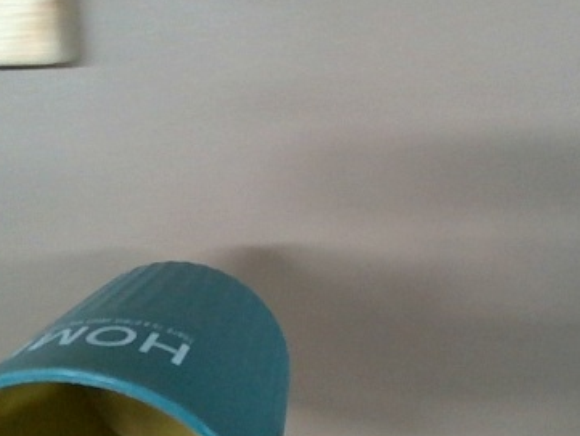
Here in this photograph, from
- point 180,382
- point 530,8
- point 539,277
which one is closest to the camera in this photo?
point 180,382

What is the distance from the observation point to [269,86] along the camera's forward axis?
0.250 metres

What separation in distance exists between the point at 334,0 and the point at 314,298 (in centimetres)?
12.1

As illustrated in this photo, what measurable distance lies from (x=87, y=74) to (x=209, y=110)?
1.98 inches

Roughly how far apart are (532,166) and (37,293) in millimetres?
218

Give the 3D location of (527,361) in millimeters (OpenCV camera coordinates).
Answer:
(105, 63, 267)

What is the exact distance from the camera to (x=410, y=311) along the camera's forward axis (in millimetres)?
266

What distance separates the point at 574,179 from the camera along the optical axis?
0.249m

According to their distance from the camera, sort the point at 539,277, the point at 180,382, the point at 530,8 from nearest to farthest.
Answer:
the point at 180,382 → the point at 530,8 → the point at 539,277

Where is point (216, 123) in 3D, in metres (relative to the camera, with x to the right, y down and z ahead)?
(-0.029, -0.038, 0.254)

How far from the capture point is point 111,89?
0.254 meters

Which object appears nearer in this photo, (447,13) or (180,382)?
(180,382)

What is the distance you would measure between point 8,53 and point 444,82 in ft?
0.547

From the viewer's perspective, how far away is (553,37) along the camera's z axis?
238mm

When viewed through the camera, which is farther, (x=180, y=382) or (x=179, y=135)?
(x=179, y=135)

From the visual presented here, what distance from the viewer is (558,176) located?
24.9cm

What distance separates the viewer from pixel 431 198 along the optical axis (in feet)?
0.836

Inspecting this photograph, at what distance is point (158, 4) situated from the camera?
246 mm

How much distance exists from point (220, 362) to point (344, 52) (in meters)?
0.144

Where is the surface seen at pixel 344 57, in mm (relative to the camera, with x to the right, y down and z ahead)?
(22, -62, 245)

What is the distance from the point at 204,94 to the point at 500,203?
128 millimetres

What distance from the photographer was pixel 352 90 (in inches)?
9.75

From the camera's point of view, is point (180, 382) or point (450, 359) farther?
point (450, 359)
